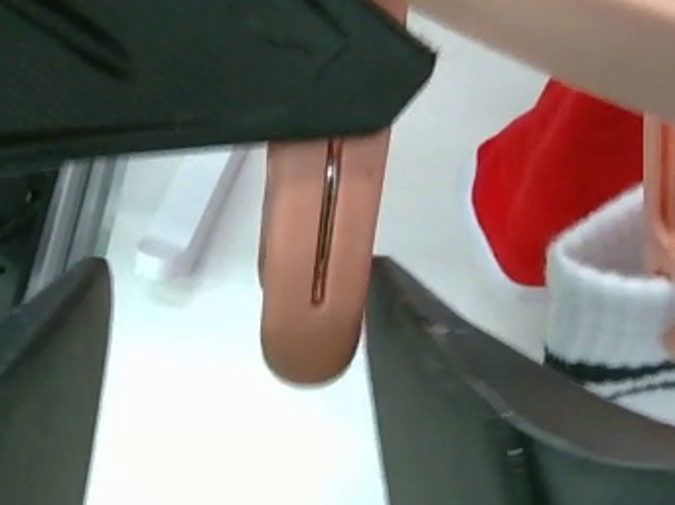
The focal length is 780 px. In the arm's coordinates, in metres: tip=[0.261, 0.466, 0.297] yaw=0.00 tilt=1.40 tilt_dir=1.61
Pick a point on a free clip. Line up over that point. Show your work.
Free clip: at (320, 263)
Going straight down, the gripper lands at: (237, 275)
Offset right in the image ≈ 0.021 m
Offset up in the image ≈ -0.017 m
Image right, in the arm's axes = (cos(yaw), sin(yaw)) = (cos(0.00), sin(0.00)) = (1.000, 0.000)
Image up, in the arm's axes = (-sin(yaw), cos(yaw)) = (0.000, 1.000)
Move = offset right × image right + offset up × image up = 0.021 × (1.000, 0.000) + (-0.017) × (0.000, 1.000) = (0.021, -0.017) m
New position = tip + move = (0.261, 0.466) + (0.021, -0.017) = (0.282, 0.449) m
Length of the move = √(0.021² + (-0.017)²) = 0.027 m
Already lined up (within 0.02 m)? 0.027 ≥ 0.02, so no
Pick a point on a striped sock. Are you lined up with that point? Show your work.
Striped sock: at (652, 322)
Going straight down, the gripper lands at: (237, 275)
Offset right in the image ≈ 0.075 m
Offset up in the image ≈ -0.011 m
Image right, in the arm's axes = (cos(yaw), sin(yaw)) = (cos(0.00), sin(0.00)) = (1.000, 0.000)
Image up, in the arm's axes = (-sin(yaw), cos(yaw)) = (0.000, 1.000)
Move = offset right × image right + offset up × image up = 0.075 × (1.000, 0.000) + (-0.011) × (0.000, 1.000) = (0.075, -0.011) m
New position = tip + move = (0.261, 0.466) + (0.075, -0.011) = (0.336, 0.455) m
Length of the move = √(0.075² + (-0.011)²) = 0.076 m
Lined up (within 0.02 m)? 0.076 ≥ 0.02, so no
